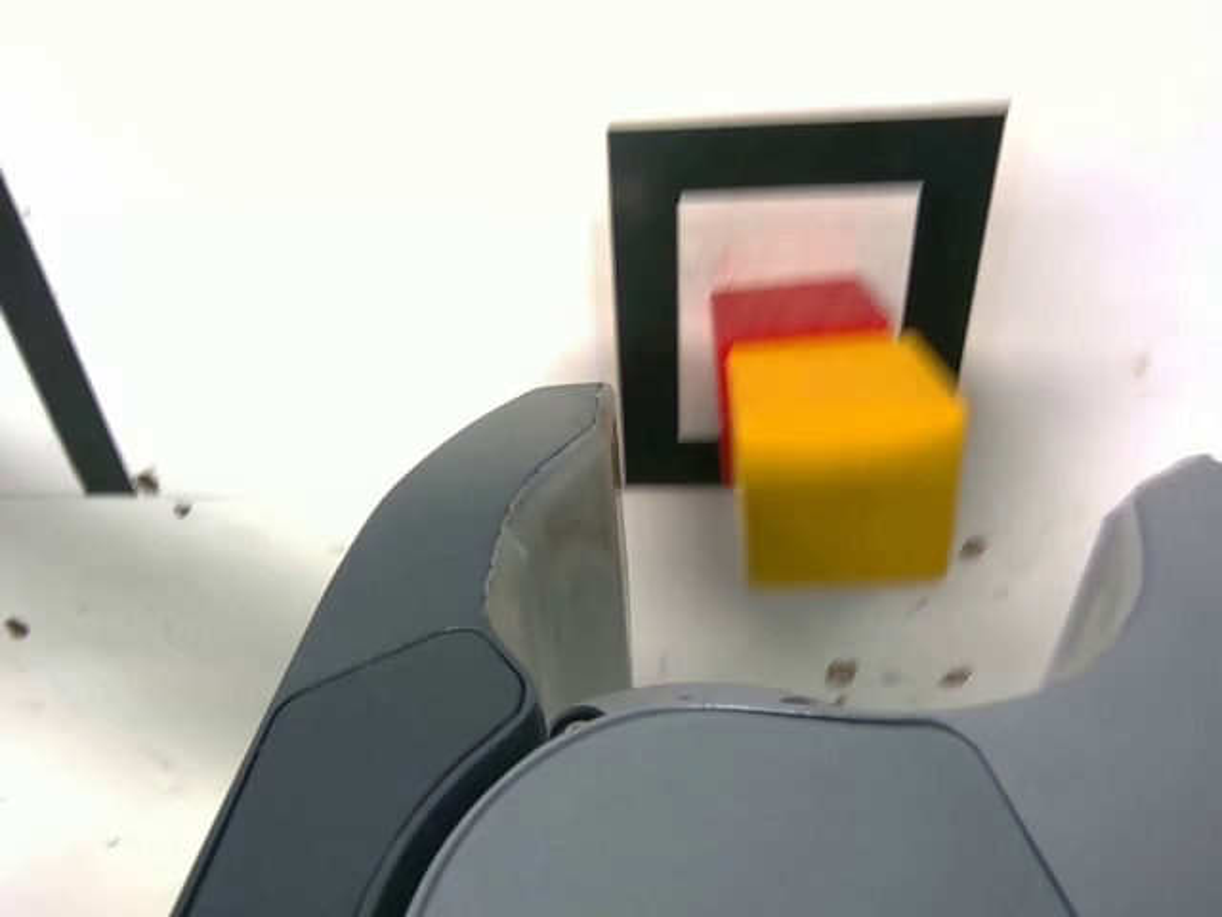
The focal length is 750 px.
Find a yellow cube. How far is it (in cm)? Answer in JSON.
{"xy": [846, 459], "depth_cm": 13.4}
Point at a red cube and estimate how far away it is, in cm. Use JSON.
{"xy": [793, 318], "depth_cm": 17.7}
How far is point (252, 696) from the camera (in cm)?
30.0
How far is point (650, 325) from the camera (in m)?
0.212
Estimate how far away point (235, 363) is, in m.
0.229
